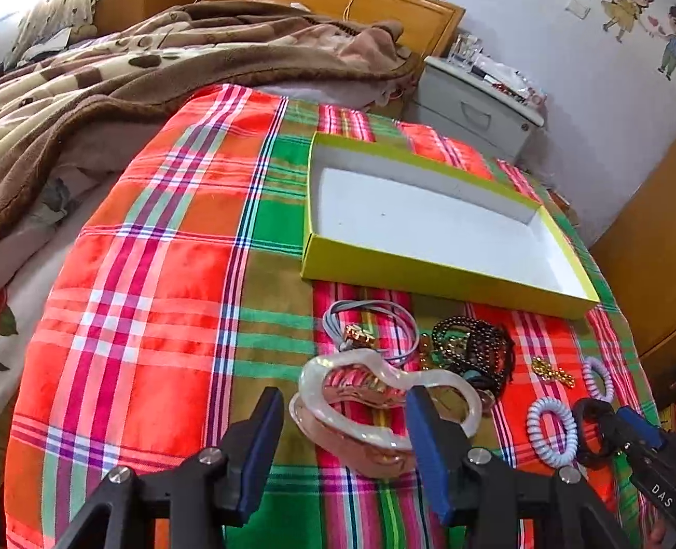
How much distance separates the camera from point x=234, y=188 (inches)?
Approximately 9.3 inches.
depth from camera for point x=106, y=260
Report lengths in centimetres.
It's roughly 16.2 centimetres from the lens.
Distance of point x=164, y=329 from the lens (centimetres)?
Close to 14.8 centimetres.
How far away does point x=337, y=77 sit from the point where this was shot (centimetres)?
Somewhere near 58.1 centimetres.
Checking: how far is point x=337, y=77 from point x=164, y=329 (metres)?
My estimate is 0.628 metres.
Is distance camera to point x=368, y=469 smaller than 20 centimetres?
Yep.
